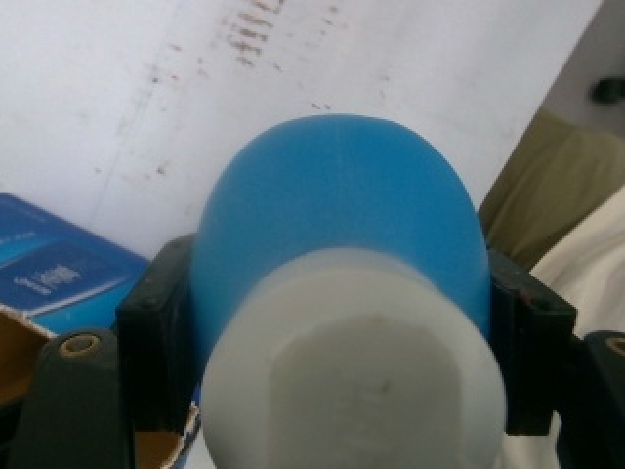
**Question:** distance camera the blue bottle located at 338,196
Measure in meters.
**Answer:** It's about 0.078m away.

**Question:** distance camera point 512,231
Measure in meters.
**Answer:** It's about 0.483m away.

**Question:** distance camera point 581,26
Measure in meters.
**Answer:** It's about 0.346m away.

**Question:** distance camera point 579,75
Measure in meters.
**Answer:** It's about 0.970m away.

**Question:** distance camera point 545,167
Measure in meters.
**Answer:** It's about 0.457m away.

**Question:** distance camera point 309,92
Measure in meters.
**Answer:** It's about 0.351m away.

